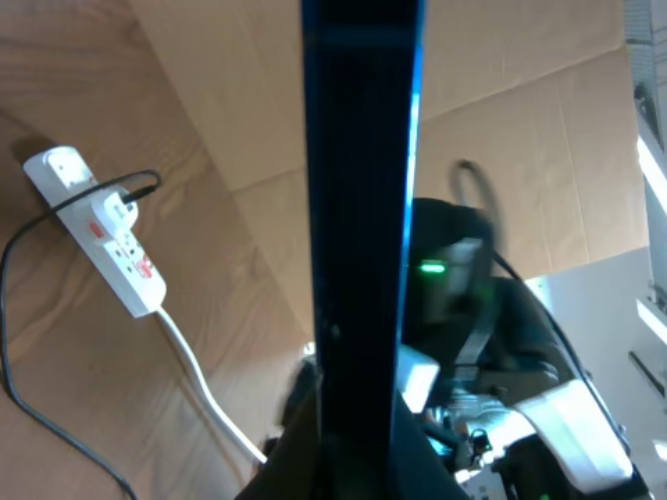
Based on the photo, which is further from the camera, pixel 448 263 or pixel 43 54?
pixel 43 54

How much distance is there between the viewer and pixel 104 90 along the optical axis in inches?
25.64

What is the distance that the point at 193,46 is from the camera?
823mm

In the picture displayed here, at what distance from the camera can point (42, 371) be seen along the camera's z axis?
16.39 inches

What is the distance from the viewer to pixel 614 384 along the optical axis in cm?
384.1

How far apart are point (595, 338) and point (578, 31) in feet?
11.911

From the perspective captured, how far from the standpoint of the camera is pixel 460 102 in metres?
0.808

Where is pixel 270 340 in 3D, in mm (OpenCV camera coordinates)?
(-123, 179, 896)

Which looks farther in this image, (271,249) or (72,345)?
(271,249)

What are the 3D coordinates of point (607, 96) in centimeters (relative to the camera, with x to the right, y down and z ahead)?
(48.8, -27.3, 77.2)

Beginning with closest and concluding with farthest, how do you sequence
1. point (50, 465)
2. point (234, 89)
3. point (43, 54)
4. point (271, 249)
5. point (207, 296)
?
point (50, 465), point (43, 54), point (207, 296), point (234, 89), point (271, 249)

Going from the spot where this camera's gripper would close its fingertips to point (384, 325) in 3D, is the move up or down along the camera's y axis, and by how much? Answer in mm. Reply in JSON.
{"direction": "up", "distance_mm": 24}

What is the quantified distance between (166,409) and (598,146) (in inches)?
33.01

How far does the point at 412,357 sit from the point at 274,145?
2.496 feet

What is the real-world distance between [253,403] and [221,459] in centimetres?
13.8

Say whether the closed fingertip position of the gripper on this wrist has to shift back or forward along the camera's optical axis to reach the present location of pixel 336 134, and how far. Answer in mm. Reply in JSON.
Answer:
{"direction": "back", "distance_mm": 47}

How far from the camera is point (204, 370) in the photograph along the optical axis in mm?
656

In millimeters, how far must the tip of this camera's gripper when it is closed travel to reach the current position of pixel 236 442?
641

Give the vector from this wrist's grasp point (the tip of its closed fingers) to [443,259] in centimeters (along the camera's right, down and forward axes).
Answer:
(6.0, -2.9, 16.3)

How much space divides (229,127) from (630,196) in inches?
31.38

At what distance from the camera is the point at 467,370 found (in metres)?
0.298

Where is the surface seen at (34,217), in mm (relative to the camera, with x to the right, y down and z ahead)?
(-299, -33, 465)

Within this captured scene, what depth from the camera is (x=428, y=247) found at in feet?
0.843

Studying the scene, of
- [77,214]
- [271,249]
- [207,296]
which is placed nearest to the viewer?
[77,214]

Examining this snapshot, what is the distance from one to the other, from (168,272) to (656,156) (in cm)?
323.7

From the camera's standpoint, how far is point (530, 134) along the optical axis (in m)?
0.820

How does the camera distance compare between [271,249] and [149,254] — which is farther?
[271,249]
